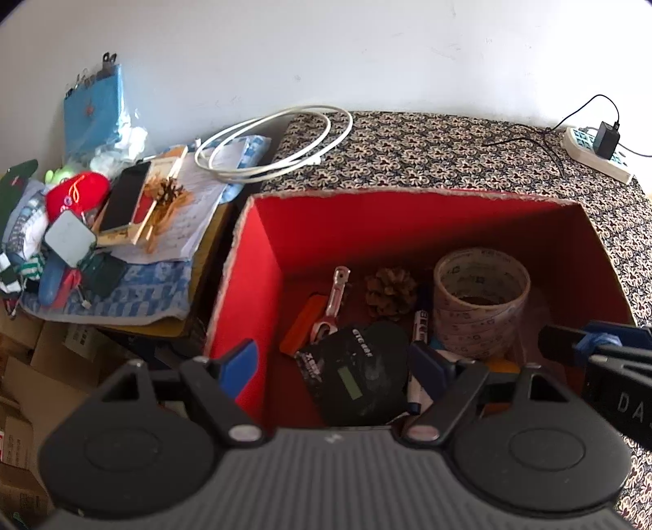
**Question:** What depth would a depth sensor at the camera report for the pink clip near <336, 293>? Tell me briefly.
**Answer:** 11.0 in, roughly.

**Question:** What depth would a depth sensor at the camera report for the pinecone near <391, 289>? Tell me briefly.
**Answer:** 10.5 in, roughly.

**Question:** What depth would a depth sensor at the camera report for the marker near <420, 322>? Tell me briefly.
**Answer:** 10.5 in, roughly.

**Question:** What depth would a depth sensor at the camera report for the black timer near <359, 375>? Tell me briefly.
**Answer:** 8.9 in, roughly.

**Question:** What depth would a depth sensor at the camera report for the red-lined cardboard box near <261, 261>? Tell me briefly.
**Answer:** 9.7 in, roughly.

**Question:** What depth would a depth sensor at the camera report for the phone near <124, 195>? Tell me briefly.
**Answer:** 16.6 in, roughly.

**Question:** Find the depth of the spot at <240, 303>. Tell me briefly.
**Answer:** Roughly 8.0 in from the viewpoint.

